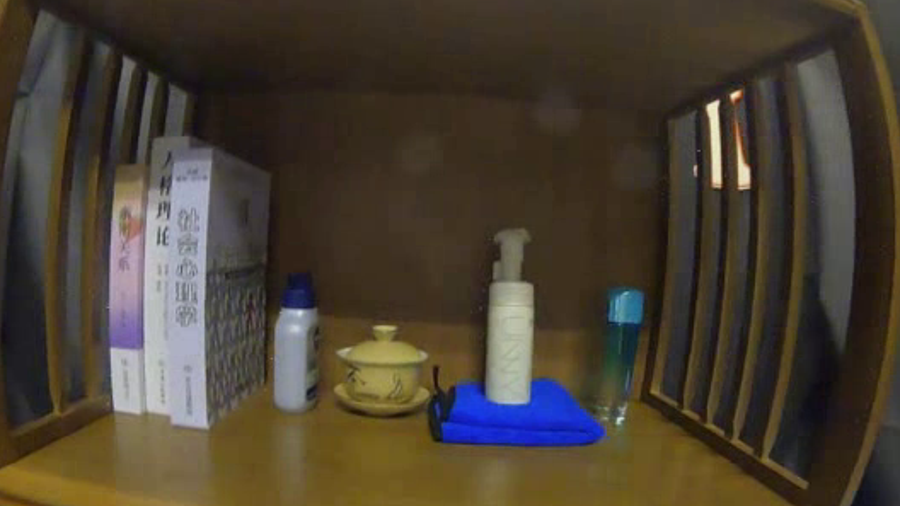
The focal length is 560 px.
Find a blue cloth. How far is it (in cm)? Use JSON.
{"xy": [546, 421], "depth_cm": 42.5}
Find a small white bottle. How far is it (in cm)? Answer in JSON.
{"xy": [297, 336], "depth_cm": 46.6}
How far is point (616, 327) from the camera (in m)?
0.48
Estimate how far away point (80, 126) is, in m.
0.35
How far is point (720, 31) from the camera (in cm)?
27.7
